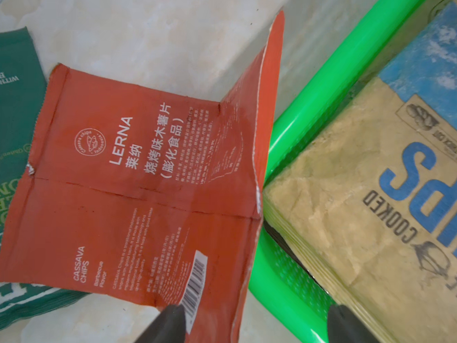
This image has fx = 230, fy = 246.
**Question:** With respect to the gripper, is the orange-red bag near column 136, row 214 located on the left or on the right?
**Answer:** The answer is left.

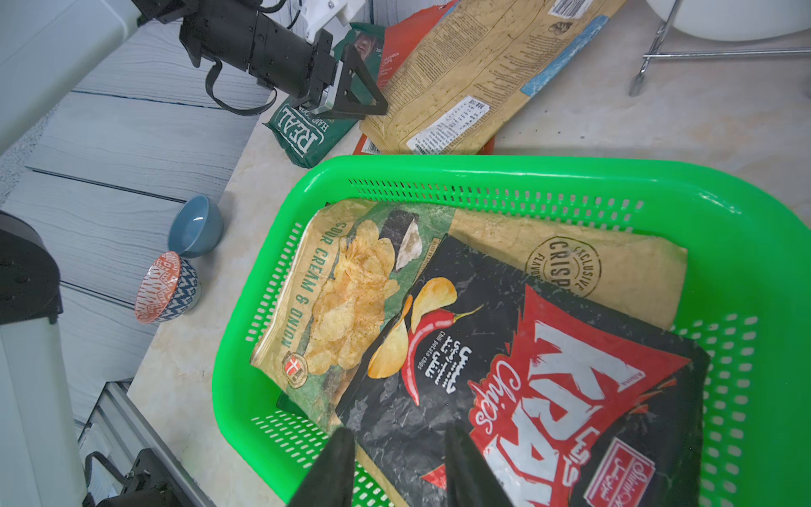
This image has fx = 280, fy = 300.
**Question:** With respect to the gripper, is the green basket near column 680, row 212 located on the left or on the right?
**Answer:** The answer is right.

